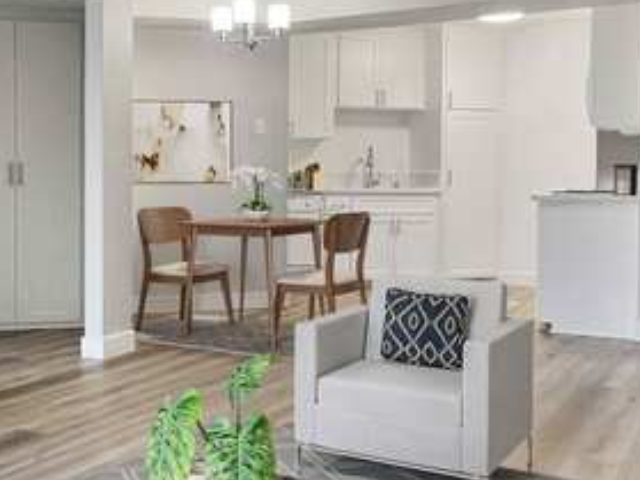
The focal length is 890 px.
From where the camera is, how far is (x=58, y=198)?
6145 millimetres

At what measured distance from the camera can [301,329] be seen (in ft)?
11.0

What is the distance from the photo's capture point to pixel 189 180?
22.7 ft

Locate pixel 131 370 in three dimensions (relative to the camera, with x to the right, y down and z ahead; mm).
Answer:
(-1063, 734, 4967)

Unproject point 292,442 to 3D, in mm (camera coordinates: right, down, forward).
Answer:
(-123, 847, 3797)

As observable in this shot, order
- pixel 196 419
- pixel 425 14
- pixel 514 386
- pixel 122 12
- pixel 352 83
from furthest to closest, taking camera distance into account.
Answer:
1. pixel 352 83
2. pixel 425 14
3. pixel 122 12
4. pixel 514 386
5. pixel 196 419

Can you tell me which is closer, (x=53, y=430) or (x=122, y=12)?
(x=53, y=430)

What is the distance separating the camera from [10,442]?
3.64 metres

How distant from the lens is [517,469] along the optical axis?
3.55 metres

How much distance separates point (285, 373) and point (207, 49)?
9.75 ft

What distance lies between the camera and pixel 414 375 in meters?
3.33

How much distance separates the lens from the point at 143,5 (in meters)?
6.37

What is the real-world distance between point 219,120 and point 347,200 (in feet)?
6.13

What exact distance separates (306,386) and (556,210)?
374cm

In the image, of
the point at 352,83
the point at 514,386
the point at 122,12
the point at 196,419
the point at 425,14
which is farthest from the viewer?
the point at 352,83

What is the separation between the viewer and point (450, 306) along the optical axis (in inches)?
137

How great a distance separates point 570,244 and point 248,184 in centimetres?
235

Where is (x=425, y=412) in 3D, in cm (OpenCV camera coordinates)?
(35, 58, 312)

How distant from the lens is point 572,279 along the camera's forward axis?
6.48m

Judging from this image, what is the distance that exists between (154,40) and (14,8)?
46.7 inches

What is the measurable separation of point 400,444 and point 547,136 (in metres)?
6.60

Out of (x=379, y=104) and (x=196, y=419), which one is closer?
(x=196, y=419)

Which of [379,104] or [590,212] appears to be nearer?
[590,212]
